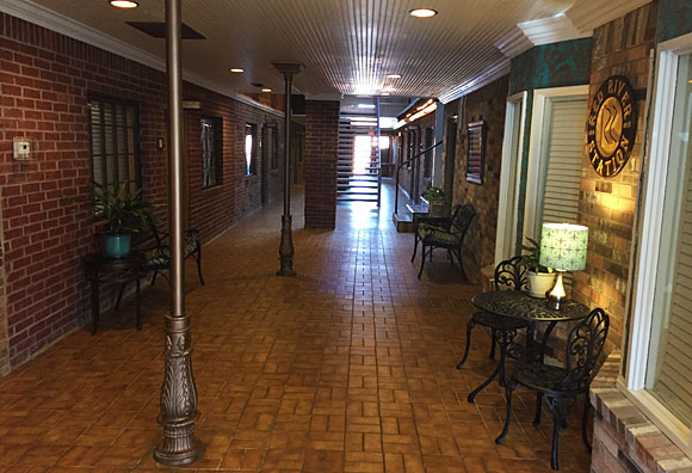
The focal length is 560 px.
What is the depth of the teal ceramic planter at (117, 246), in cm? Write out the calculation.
Endpoints: (104, 246), (131, 246)
Actual span ≈ 22.7 cm
Span in pixels = 131 - 104 = 27 px
Distance from the camera = focal length × actual span / span in pixels = 560 × 22.7 / 27 = 470.8 cm
